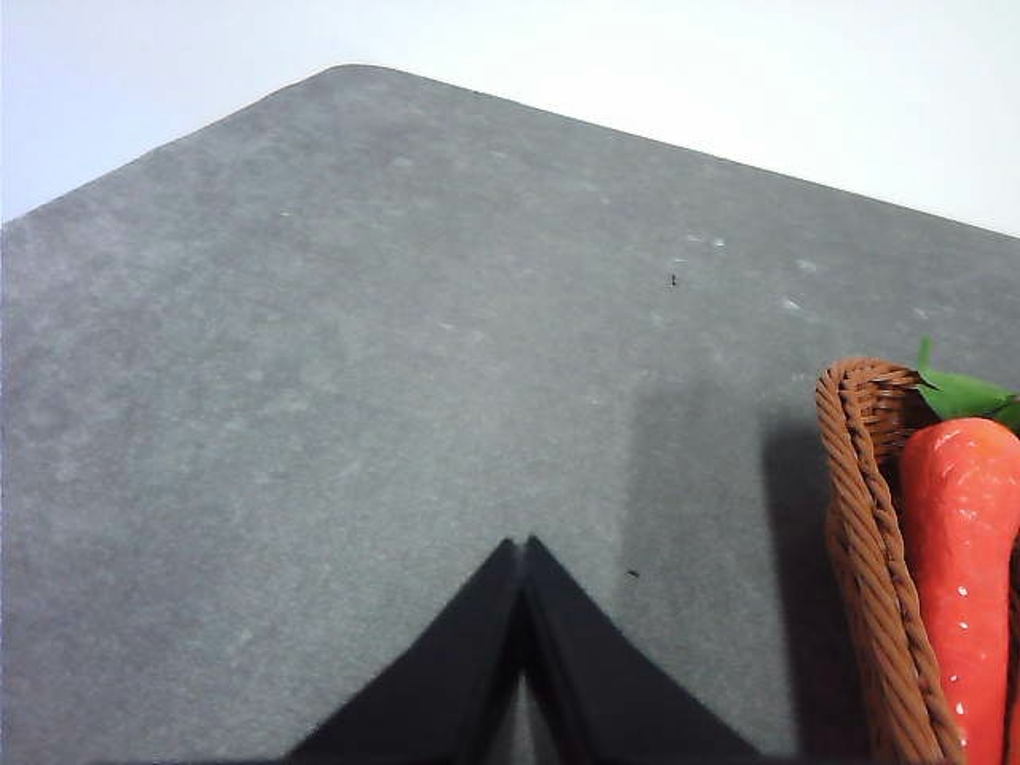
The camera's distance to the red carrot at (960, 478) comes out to 257 mm.
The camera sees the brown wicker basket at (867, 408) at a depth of 299 mm.
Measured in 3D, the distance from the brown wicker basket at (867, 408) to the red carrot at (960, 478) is 50 mm.
